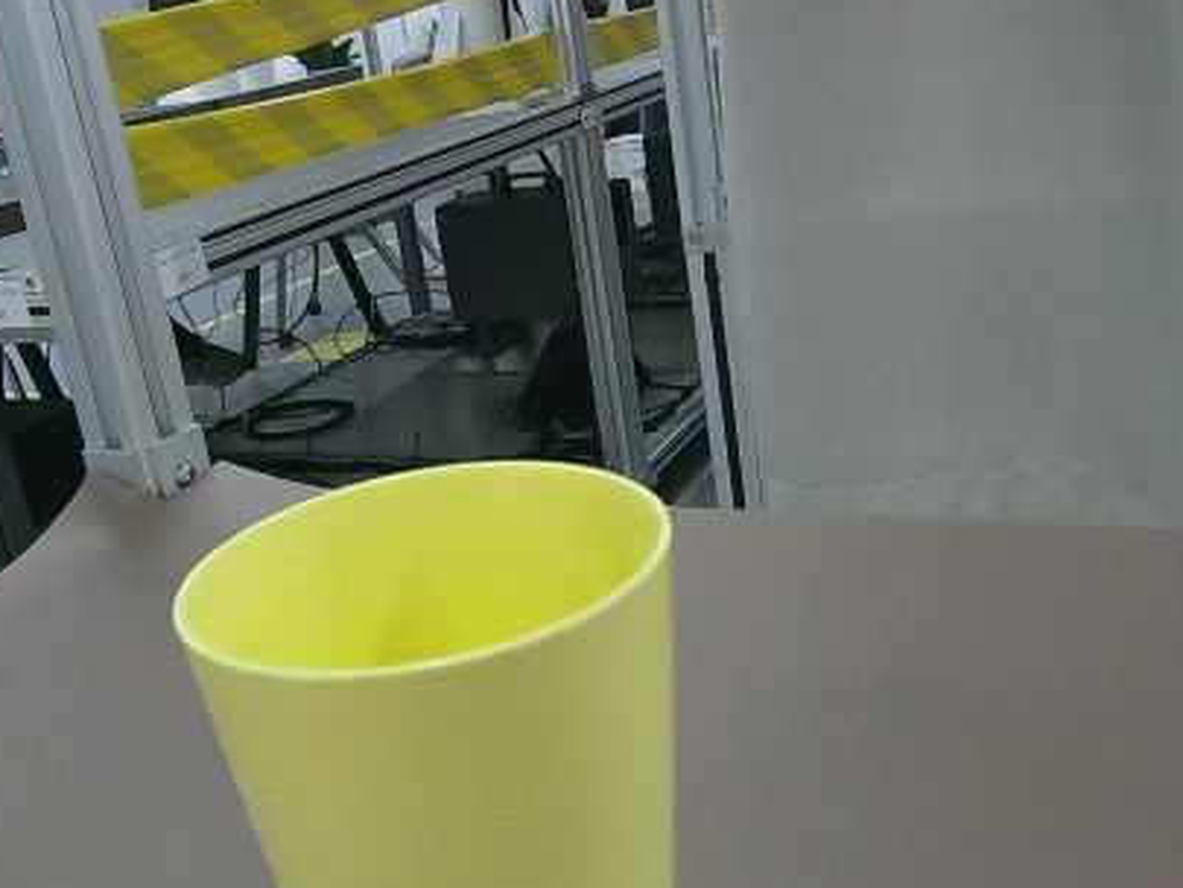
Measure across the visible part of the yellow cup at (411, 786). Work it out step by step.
Physical size ≈ 7.0 cm
Edge pixels: (240, 789), (672, 782)
Size in pixels = sqrt((672 - 240)^2 + (789 - 782)^2) = 432 px
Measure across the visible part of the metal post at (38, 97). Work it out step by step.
Physical size ≈ 3.8 cm
Edge pixels: (1, 108), (105, 80)
Size in pixels = sqrt((105 - 1)^2 + (108 - 80)^2) = 108 px
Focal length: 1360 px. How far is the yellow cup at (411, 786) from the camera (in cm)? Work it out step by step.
Distance from the camera = focal length * physical size / size in pixels = 1360 * 7.0 / 432 = 22.0 cm
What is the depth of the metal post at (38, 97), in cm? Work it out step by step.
Distance from the camera = focal length * physical size / size in pixels = 1360 * 3.8 / 108 = 47.9 cm
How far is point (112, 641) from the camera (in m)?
0.442
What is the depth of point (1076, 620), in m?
0.350
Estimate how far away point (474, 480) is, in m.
0.260
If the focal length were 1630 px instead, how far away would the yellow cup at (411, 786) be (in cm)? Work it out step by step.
Distance from the camera = focal length * physical size / size in pixels = 1630 * 7.0 / 432 = 26.4 cm
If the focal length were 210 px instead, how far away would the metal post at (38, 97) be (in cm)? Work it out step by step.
Distance from the camera = focal length * physical size / size in pixels = 210 * 3.8 / 108 = 7.4 cm
